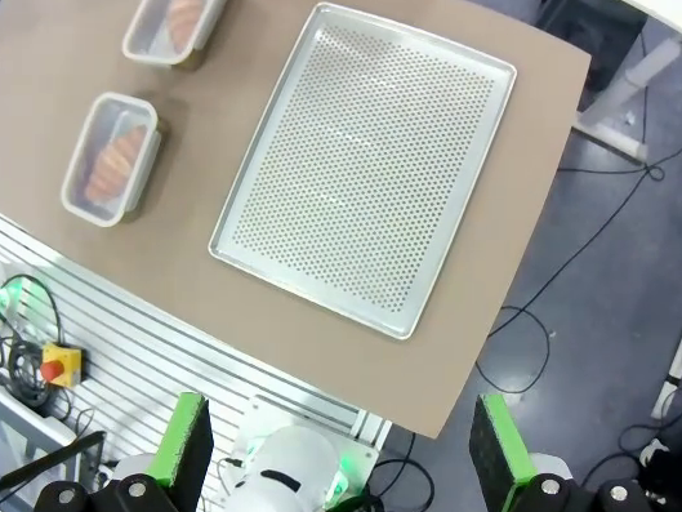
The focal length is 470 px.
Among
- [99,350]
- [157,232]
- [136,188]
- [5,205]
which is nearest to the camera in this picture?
[136,188]

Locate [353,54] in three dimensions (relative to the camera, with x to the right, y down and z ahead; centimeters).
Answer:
(1.8, -28.7, 62.6)

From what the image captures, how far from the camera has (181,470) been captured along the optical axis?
98mm

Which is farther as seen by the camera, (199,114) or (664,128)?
(664,128)

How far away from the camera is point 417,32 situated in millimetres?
604

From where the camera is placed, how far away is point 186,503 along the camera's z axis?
0.10m

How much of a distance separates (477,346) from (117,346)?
26.19 inches

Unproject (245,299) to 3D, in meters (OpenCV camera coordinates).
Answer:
(-0.134, 0.061, 0.647)

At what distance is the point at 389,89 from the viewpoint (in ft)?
2.03

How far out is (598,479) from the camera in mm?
1371

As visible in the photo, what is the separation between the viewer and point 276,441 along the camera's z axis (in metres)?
0.71

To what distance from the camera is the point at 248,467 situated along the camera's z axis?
2.200 ft

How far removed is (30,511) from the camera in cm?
80.5

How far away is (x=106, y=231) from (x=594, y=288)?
1.41 m

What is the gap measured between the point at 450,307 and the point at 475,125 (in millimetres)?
247

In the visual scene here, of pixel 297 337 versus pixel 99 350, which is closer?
pixel 297 337

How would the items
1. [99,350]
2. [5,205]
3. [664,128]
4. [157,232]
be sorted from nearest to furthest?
1. [157,232]
2. [5,205]
3. [99,350]
4. [664,128]

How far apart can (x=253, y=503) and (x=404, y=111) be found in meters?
0.55

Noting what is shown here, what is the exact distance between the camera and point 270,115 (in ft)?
2.11

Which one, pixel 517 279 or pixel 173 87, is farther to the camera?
pixel 517 279

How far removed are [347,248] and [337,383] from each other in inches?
7.31

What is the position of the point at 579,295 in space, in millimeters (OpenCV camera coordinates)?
(785, 127, 1399)

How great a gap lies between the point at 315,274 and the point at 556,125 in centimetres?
39.3
